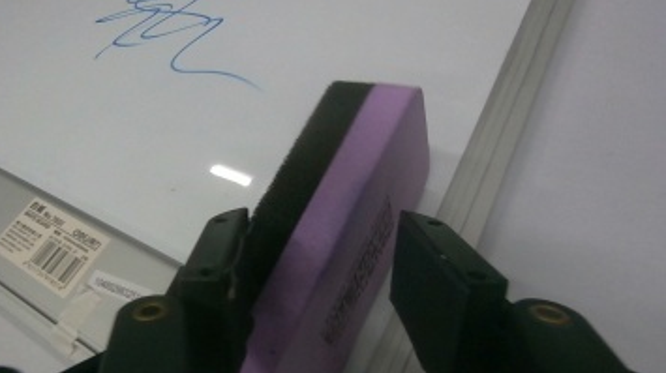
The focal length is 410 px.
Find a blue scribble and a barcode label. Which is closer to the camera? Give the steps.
Blue scribble: pixel (167, 19), depth: about 25.5 cm
Barcode label: pixel (47, 242), depth: about 18.2 cm
Compare the depths: 18.2 < 25.5
Closer to the camera: barcode label
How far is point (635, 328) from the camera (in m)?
0.13
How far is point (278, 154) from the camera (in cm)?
18.9
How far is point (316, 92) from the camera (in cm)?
20.1
